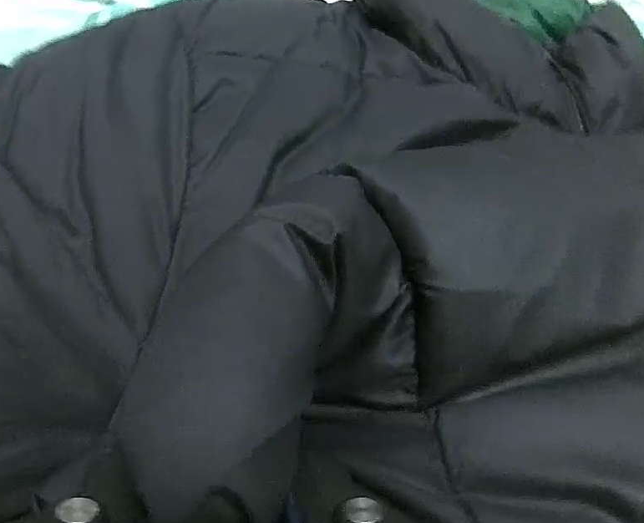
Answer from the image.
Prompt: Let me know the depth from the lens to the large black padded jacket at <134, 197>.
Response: around 0.147 metres

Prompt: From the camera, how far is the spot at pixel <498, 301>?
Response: around 0.141 metres

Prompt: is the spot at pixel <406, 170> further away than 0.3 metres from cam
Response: no

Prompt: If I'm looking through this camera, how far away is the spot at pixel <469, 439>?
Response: around 0.134 metres

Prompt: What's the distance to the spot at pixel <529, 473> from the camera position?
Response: around 0.129 metres

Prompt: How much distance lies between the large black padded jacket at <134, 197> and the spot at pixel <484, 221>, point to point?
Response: around 0.105 metres

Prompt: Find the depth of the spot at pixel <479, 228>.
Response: around 0.149 metres

